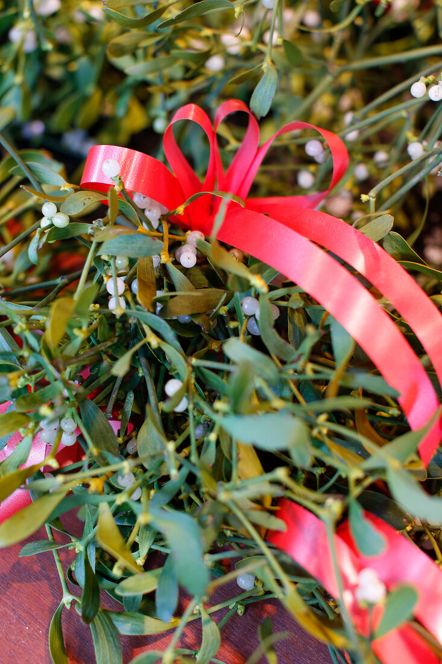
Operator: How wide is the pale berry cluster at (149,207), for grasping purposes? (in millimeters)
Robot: 14 mm.
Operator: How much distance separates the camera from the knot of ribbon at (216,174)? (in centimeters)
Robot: 36.0 cm.
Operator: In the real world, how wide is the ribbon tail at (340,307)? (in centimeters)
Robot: 1.8 cm.
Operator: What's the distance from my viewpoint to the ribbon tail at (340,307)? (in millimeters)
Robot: 284 mm.
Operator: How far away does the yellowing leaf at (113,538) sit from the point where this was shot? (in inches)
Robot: 10.5 in.
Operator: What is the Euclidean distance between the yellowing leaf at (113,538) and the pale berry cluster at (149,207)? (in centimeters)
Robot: 16.8 cm.
